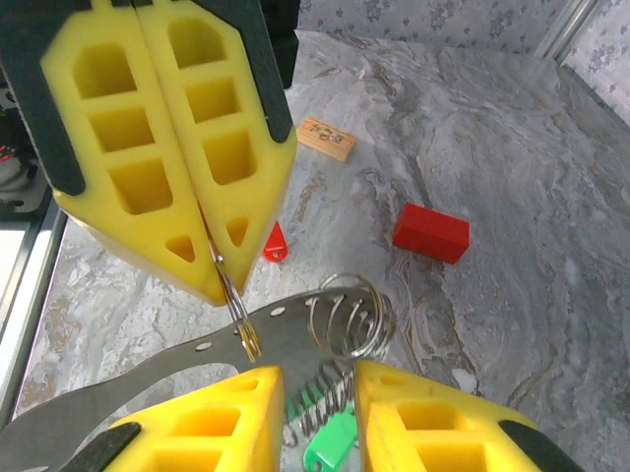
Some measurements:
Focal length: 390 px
> Toward the green key: must the red block at pixel (431,233) shift left or right in the frame?
Left
> Down or up: in the picture, where is the red block at pixel (431,233) compared with the green key?
Up
